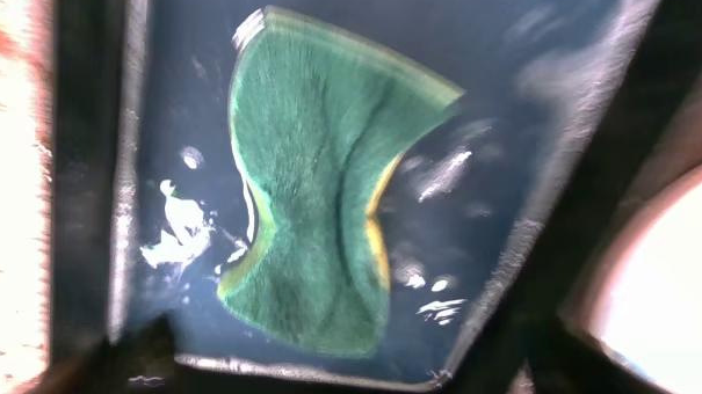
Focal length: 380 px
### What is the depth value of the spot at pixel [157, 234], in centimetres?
About 14.6 centimetres

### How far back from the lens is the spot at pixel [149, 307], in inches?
About 6.3 inches

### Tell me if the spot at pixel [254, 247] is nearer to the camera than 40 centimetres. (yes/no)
Yes

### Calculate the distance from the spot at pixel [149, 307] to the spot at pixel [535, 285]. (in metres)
About 0.173 metres

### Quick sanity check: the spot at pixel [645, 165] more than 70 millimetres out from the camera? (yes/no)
Yes

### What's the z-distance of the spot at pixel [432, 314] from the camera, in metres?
About 0.176 metres

